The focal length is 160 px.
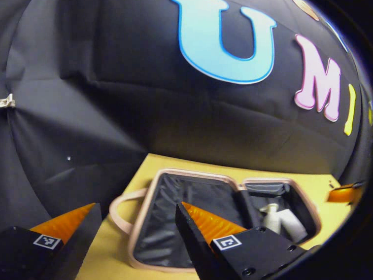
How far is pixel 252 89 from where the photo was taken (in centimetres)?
39.9

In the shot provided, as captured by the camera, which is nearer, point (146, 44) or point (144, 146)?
point (146, 44)

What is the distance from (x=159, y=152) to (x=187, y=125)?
18.3 cm

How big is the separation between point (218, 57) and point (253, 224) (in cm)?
44.1

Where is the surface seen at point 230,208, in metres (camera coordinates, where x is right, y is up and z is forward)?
(0.118, -0.184, 0.344)

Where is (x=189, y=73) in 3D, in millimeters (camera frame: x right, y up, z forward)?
(16, 192, 374)

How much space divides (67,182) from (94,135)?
220mm

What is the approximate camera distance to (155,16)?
28.7 cm

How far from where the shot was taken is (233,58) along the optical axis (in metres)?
0.353

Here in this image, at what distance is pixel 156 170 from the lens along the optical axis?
52.6cm

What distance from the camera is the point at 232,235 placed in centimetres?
8.1

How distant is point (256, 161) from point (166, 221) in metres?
0.425

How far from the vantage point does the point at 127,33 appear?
0.302m

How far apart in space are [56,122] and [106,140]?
0.187 m

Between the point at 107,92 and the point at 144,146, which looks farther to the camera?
the point at 144,146

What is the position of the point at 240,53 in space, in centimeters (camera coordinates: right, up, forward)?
(16.3, 25.0, 34.8)

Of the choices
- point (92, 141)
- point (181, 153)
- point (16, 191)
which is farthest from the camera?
point (181, 153)

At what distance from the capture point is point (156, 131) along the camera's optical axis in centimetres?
51.5

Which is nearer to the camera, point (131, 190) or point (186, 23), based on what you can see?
point (186, 23)

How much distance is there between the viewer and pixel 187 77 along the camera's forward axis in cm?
38.1

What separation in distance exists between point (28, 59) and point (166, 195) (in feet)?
1.908

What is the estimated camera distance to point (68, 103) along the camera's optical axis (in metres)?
0.353

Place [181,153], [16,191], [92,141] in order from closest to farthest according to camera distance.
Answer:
1. [16,191]
2. [92,141]
3. [181,153]
